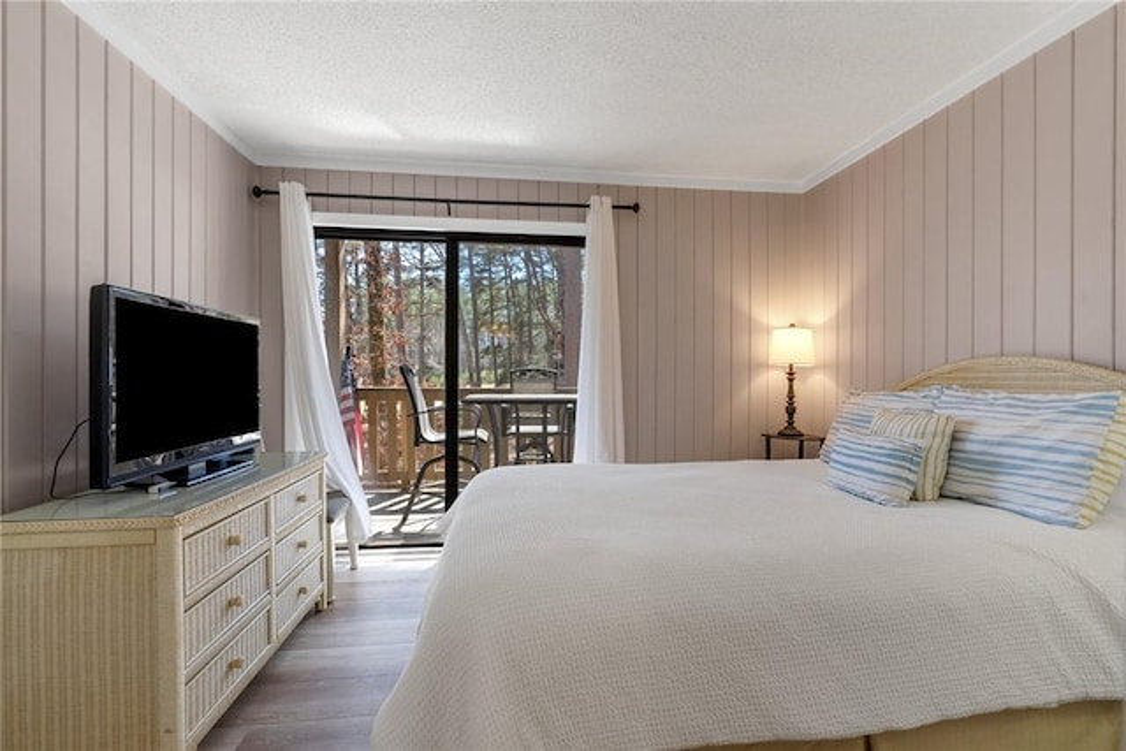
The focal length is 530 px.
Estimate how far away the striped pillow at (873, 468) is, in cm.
188.6
